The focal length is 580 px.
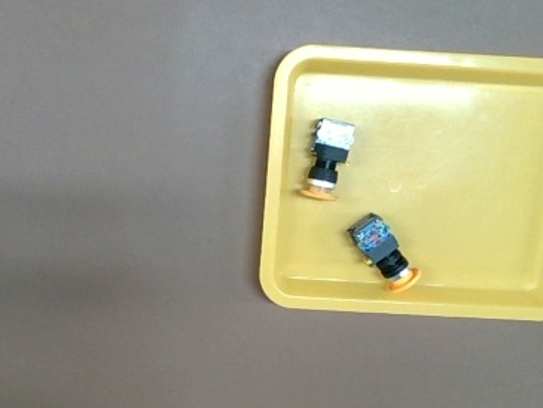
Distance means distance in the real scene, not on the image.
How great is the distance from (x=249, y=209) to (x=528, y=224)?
0.30 metres

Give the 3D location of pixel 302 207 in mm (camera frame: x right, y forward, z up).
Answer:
(31, 619, -4)

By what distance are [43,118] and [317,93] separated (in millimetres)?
281

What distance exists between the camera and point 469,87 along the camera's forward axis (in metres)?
0.62

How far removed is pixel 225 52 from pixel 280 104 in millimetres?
77

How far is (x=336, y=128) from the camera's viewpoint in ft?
1.92

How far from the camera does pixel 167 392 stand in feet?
2.07

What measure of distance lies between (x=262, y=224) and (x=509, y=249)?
0.881 feet

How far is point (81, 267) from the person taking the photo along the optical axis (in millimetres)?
598

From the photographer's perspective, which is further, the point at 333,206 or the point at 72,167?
the point at 333,206

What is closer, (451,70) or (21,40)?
(21,40)

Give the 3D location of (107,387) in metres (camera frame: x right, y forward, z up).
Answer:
(-0.184, 0.622, -0.207)

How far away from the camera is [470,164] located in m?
0.63

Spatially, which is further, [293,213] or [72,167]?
[293,213]

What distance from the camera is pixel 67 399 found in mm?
619

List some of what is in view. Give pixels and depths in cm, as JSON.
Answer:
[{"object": "tray", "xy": [490, 164], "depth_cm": 63.6}]

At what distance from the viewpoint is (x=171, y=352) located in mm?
625

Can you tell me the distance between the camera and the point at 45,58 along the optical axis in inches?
22.08
